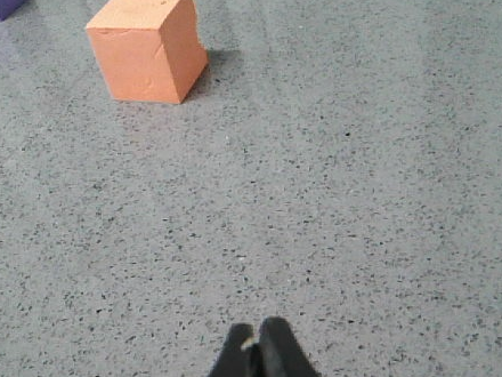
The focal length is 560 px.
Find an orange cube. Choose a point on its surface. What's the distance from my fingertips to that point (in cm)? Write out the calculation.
Where the fingertips would meet: pixel (270, 365), depth: about 11.7 cm
Orange cube: pixel (150, 51), depth: about 40.1 cm
Forward = object depth - fingertip depth = 40.1 - 11.7 = 28.4 cm
Right of the fingertips: about -7.9 cm
Down from the fingertips: about -14.5 cm
Total distance = sqrt(forward^2 + right^2 + down^2) = sqrt(28.4^2 + (-7.9)^2 + (-14.5)^2) = 32.9 cm
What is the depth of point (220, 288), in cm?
29.7
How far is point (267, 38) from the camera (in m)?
0.48
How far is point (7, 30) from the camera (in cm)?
56.7
